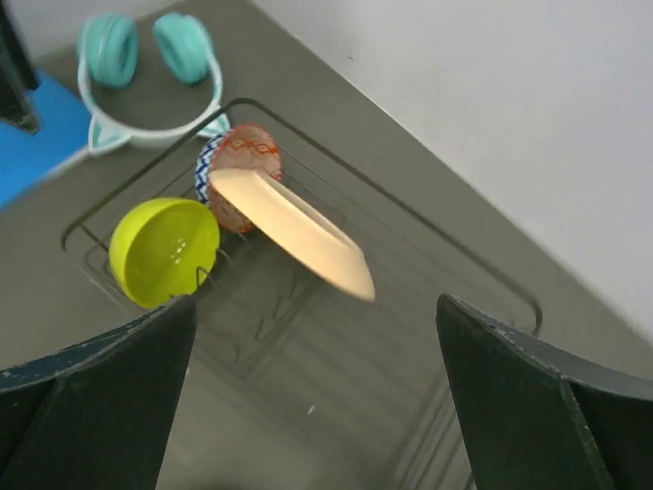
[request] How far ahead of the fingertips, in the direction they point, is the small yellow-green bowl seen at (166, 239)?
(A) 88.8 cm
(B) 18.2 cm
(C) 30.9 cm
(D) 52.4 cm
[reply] (B) 18.2 cm
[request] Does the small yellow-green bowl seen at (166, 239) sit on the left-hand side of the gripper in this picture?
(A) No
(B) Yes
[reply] (B) Yes
